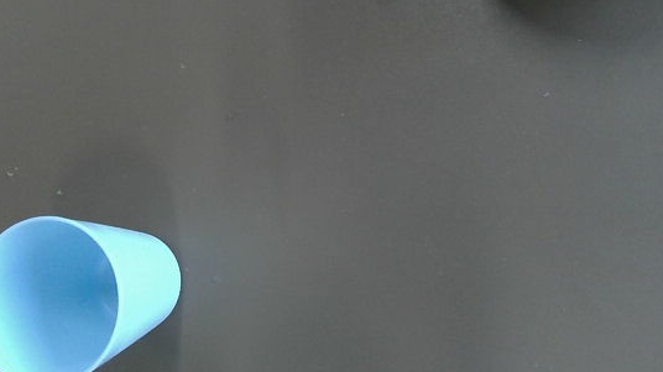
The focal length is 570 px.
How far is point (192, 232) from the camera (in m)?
0.334
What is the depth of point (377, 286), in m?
0.313
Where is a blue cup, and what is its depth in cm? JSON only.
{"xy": [67, 293], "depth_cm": 31.7}
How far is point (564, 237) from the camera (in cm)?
29.8
